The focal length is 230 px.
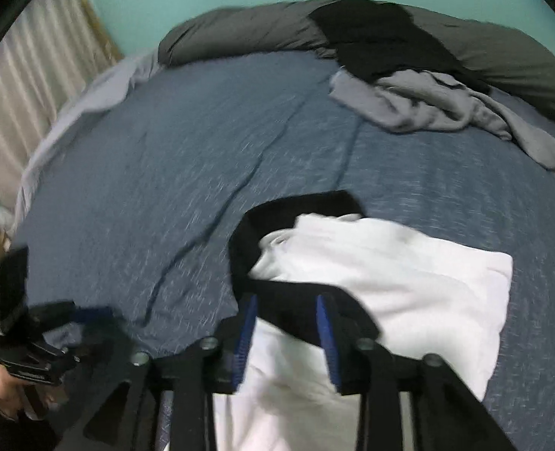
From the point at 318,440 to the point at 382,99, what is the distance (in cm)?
44.0

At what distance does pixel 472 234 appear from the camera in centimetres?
19.0

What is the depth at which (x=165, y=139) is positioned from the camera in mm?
430

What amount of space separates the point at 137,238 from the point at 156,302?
0.109 metres

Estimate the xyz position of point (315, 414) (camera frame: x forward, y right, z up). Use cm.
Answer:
(12.5, 2.6, -13.3)

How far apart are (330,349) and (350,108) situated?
37.5 cm

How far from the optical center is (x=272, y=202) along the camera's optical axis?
0.218m

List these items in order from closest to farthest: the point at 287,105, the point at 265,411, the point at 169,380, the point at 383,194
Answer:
the point at 169,380
the point at 265,411
the point at 383,194
the point at 287,105

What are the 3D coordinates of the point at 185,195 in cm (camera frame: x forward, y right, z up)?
(31.3, -12.9, 4.3)

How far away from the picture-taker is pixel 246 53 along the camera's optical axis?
0.655 m

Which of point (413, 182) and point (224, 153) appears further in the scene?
point (224, 153)

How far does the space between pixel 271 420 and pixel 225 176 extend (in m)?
0.286

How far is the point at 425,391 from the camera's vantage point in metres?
0.049

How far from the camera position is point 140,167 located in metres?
0.398

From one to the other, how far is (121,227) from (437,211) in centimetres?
44.0

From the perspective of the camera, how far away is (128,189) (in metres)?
0.369

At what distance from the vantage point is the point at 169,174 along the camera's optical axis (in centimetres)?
35.4

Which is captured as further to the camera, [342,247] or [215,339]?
[342,247]

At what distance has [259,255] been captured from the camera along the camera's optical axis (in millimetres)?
200

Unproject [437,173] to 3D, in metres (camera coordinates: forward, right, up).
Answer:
(0.243, 0.202, 0.070)

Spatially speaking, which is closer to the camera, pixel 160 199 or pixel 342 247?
pixel 342 247

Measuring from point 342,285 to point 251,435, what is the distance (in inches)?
5.50

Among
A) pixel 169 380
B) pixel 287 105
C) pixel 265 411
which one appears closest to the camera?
pixel 169 380
